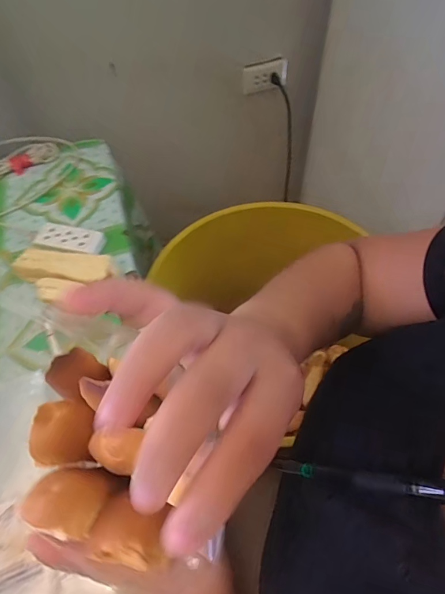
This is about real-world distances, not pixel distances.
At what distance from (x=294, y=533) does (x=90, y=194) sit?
1.965ft

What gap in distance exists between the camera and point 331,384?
0.962 feet

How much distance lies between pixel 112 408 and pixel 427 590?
0.159 metres

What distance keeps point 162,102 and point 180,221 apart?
18.92 inches

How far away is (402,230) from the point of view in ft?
2.586

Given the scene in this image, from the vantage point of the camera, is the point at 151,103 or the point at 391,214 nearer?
the point at 391,214

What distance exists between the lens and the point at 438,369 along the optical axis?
220 millimetres

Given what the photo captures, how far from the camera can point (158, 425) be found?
0.122 m

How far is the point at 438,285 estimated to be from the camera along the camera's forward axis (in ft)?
0.879

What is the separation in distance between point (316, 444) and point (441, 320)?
11.6 centimetres

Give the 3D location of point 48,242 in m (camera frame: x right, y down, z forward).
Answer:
(-0.266, -0.083, 0.586)

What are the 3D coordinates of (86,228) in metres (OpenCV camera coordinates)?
(-0.210, -0.105, 0.590)

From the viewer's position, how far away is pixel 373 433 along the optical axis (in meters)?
0.226

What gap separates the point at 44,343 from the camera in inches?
20.22

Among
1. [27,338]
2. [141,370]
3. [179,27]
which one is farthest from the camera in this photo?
[179,27]

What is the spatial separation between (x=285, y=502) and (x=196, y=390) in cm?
18.2

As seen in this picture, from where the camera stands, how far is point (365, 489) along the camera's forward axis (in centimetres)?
21.0

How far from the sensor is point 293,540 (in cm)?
24.0

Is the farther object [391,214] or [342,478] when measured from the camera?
[391,214]

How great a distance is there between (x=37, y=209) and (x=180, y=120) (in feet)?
2.003

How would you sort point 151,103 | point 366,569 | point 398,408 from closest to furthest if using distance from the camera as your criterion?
point 366,569
point 398,408
point 151,103

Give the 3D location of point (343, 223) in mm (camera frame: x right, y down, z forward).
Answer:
(229, -139, 725)
